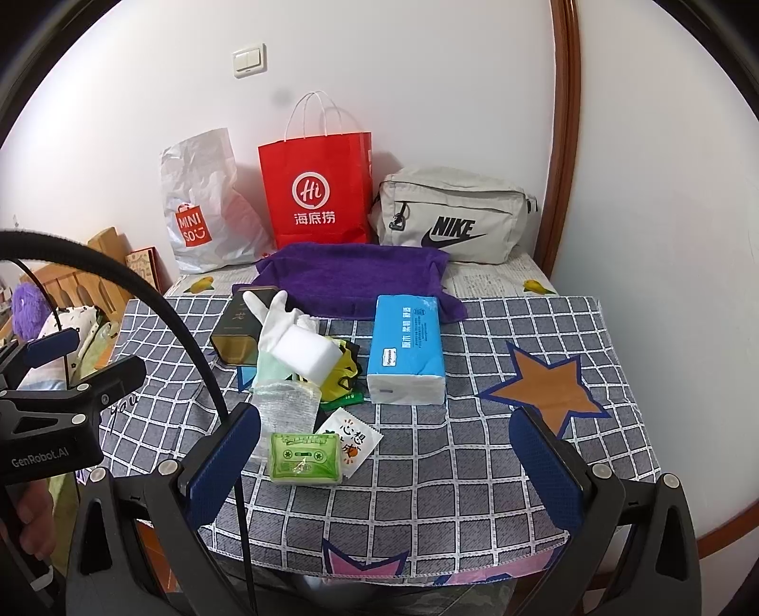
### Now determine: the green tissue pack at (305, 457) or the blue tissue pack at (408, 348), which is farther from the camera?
blue tissue pack

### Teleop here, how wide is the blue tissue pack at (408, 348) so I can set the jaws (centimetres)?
8.4

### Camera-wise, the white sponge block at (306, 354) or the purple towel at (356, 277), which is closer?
white sponge block

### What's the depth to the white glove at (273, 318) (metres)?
0.386

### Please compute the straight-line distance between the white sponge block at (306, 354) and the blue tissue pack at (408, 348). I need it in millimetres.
117

